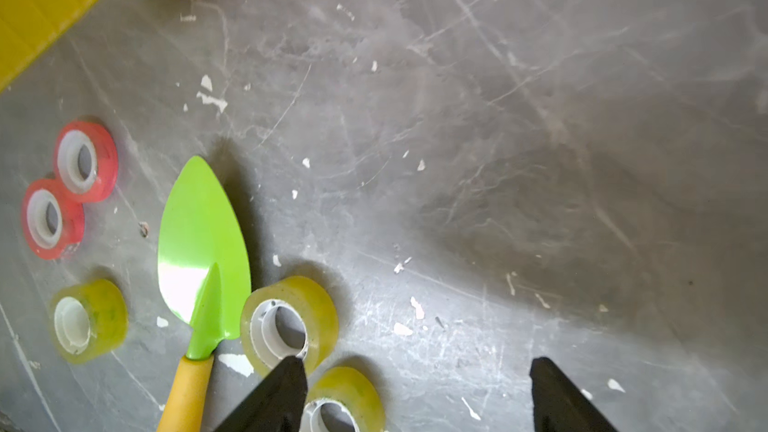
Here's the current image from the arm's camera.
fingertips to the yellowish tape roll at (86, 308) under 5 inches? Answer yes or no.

no

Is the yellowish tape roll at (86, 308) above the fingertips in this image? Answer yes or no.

yes

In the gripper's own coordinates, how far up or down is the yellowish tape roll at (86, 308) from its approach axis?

2.5 inches down

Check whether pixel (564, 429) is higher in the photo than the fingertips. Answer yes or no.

no

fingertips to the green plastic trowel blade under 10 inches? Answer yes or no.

yes

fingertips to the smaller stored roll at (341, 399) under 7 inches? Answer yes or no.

yes

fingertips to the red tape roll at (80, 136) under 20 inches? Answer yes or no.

yes

